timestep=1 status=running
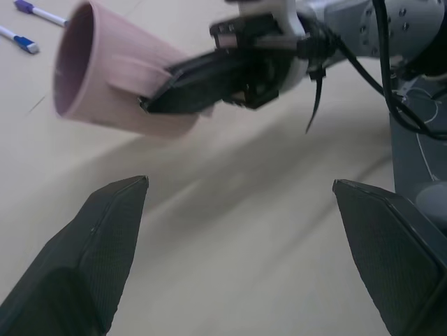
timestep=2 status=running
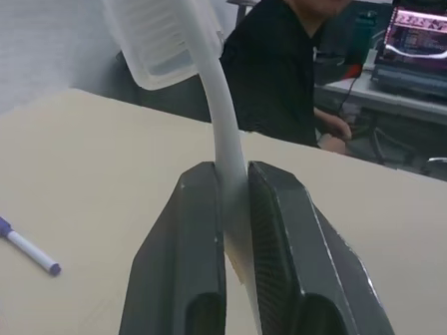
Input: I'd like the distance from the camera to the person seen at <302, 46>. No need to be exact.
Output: Roughly 910mm
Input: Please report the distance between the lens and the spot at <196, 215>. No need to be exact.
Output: Roughly 71mm
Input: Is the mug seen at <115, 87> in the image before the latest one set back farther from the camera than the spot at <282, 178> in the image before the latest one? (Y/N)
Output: N
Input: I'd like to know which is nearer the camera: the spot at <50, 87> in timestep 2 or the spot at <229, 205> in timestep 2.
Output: The spot at <229, 205> in timestep 2
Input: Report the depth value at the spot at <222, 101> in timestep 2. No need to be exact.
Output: Roughly 97mm
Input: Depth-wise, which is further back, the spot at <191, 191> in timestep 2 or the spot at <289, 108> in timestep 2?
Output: The spot at <289, 108> in timestep 2
